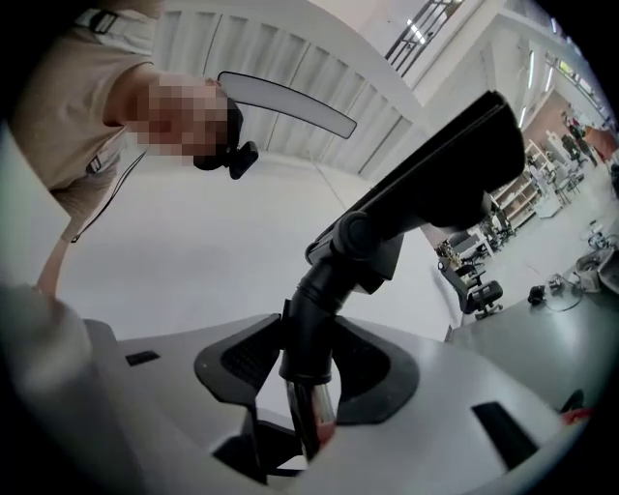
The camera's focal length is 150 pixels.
Please tell me whether the point at 362,122 or the point at 194,245 is farther from the camera. Answer in a sentence.
=> Between the point at 362,122 and the point at 194,245, the greater distance from the camera belongs to the point at 362,122.
Range to the point at 221,173? Answer in a sentence.
=> Relative to the camera, the point at 221,173 sits at a depth of 934 millimeters.
The point at 260,167 and the point at 310,162: how much farther off is the second one? Answer in a sentence.
=> The depth offset of the point at 310,162 relative to the point at 260,167 is 510 millimeters.
what depth is the point at 320,198 at
Answer in a sentence.
=> The z-distance from the camera to the point at 320,198 is 1298 millimeters.
How long would a straight line from the point at 320,198 to the point at 310,162 be? Answer in a sentence.
=> The distance separating the point at 320,198 and the point at 310,162 is roughly 735 millimeters.
Not the pixel distance, the real one: how far is the point at 260,167 from the point at 221,173? Reply in plain English.
=> Straight-line distance, the point at 260,167 to the point at 221,173: 370 millimeters.
The point at 223,198 is how far from the camera? Answer in a sentence.
=> In this image, the depth of the point at 223,198 is roughly 827 millimeters.
